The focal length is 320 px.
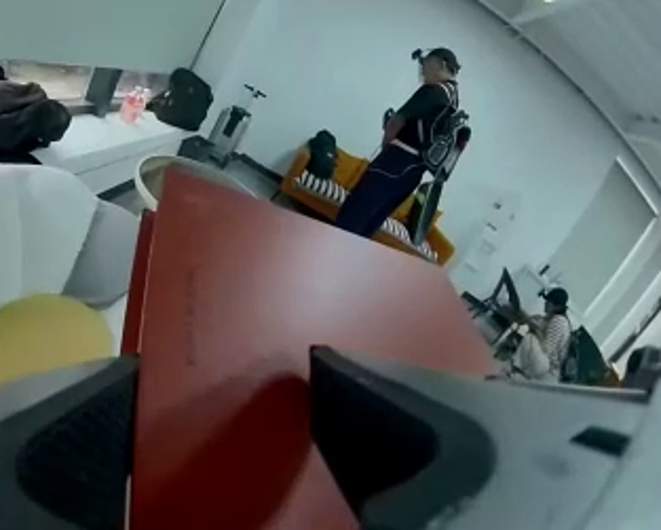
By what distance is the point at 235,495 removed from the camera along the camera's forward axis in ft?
0.267

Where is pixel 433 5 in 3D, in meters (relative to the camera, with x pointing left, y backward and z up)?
(-1.190, -2.572, 2.397)

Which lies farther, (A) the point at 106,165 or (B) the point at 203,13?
(B) the point at 203,13

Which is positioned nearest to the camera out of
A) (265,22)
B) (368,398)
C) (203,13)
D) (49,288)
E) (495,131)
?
(368,398)

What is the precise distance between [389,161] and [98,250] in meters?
1.647

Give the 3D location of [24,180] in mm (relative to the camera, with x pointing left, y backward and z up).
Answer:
(756, -536, 186)

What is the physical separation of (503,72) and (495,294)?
2.196m

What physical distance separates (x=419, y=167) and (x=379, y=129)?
1422 millimetres

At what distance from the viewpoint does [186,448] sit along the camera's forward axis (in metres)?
0.076

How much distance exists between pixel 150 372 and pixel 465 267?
12.923ft

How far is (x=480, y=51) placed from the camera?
9.259 ft

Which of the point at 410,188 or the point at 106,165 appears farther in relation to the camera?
the point at 410,188

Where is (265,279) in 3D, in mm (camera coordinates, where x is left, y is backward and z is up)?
(24, -118, -6)

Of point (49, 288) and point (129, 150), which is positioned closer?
point (49, 288)

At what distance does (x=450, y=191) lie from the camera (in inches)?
136.55

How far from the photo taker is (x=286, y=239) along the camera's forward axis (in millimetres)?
134

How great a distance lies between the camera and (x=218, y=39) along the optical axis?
1783 millimetres

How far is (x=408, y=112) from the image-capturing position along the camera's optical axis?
71.54 inches

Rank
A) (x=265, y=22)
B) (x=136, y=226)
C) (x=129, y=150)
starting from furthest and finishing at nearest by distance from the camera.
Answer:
(x=265, y=22) → (x=129, y=150) → (x=136, y=226)

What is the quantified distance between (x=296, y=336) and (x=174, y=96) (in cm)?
206.0

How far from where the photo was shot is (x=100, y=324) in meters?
0.712

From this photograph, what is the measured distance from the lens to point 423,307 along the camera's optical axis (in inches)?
7.05

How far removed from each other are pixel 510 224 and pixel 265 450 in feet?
13.091
